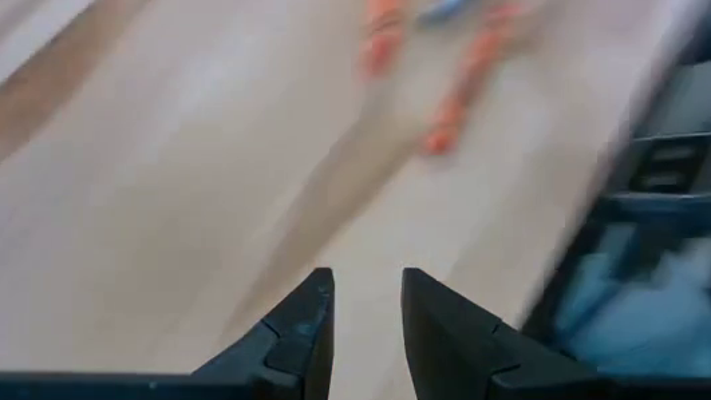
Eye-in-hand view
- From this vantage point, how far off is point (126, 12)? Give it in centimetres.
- 14.3 cm, roughly.
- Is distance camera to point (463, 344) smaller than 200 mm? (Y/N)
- Y
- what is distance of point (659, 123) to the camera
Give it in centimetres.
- 27.2 cm.
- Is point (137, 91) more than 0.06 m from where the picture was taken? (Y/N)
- Y
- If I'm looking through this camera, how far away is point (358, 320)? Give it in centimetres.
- About 18.4 cm.
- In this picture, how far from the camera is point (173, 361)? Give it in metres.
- Approximately 0.148 m.
